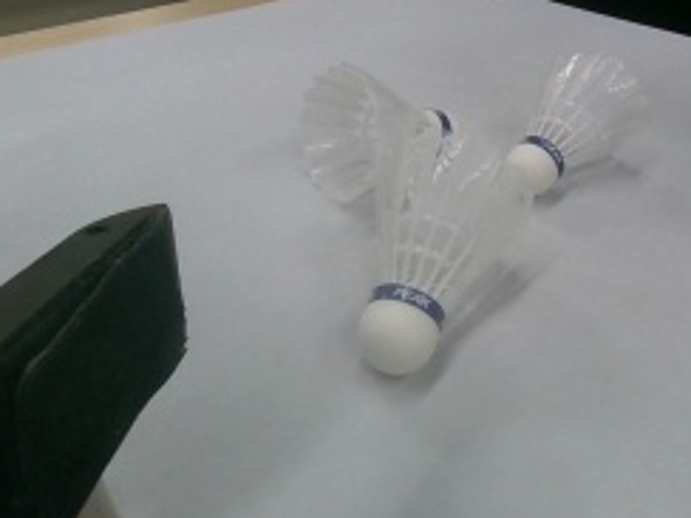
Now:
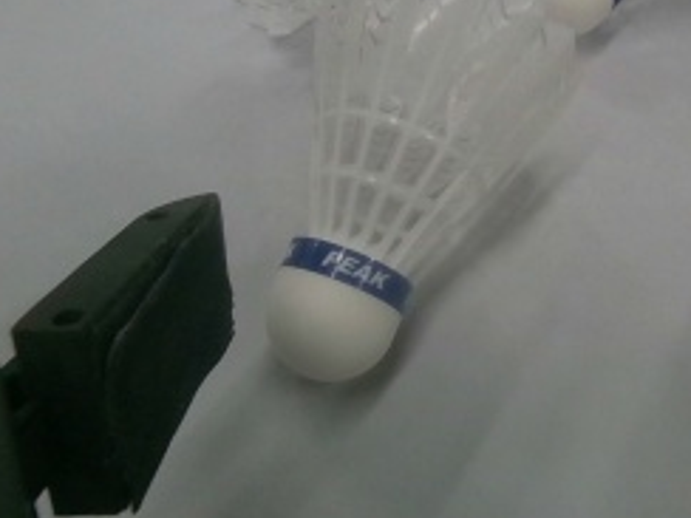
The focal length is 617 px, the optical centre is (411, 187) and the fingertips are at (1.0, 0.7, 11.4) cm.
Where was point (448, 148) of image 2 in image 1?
[459, 231]
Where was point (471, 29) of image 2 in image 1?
[467, 169]
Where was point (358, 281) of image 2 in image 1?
[414, 303]
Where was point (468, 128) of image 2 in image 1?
[469, 221]
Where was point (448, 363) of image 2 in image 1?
[474, 373]
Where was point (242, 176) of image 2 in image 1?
[328, 279]
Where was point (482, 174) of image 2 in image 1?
[481, 250]
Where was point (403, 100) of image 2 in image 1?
[432, 206]
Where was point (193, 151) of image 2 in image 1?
[297, 267]
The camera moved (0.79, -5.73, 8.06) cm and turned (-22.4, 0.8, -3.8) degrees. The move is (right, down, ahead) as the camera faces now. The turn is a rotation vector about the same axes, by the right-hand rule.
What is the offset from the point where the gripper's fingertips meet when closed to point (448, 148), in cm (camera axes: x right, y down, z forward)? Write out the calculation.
Same point in image 1: (459, 231)
Lens distortion: small
Corrected for the turn = (459, 231) rotated by (22.4, -0.8, 3.8) degrees = (458, -14)
Parallax in y = -14 - 148 = -162 px
Pixels from centre = -14 - 187 = -201 px
Depth = (focal length * move down - pixels from centre * move ahead) / parallax = (617 * (-5.73) - (-201) * 8.06) / (-162) = (-3535.41 - (-1620.06)) / (-162) = -1915.35 / (-162) = 11.8 cm
Right of the camera = (x - centre x) * depth / focal length = (448 - 411) * 11.8 / 617 = 0.7 cm
Down from the camera = (y - centre y) * depth / focal length = (148 - 187) * 11.8 / 617 = -0.7 cm
Offset = (right, down, depth) - fingertips = (0.7, -0.7, 11.8) - (1.0, 0.7, 11.4) = (-0.3, -1.4, 0.4) cm
Would the fingertips close on that exact spot? maybe
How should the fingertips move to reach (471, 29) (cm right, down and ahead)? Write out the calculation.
Same point in image 1: (467, 169)
Lens distortion: small
Corrected for the turn = (467, 169) rotated by (22.4, -0.8, 3.8) degrees = (473, -84)
Parallax in y = -84 - 29 = -113 px
Pixels from centre = -84 - 187 = -271 px
Depth = (focal length * move down - pixels from centre * move ahead) / parallax = (617 * (-5.73) - (-271) * 8.06) / (-113) = (-3535.41 - (-2184.26)) / (-113) = -1351.15 / (-113) = 12.0 cm
Right of the camera = (x - centre x) * depth / focal length = (471 - 411) * 12.0 / 617 = 1.2 cm
Down from the camera = (y - centre y) * depth / focal length = (29 - 187) * 12.0 / 617 = -3.1 cm
Offset = (right, down, depth) - fingertips = (1.2, -3.1, 12.0) - (1.0, 0.7, 11.4) = (0.2, -3.8, 0.6) cm
Would the fingertips close on that exact spot? no
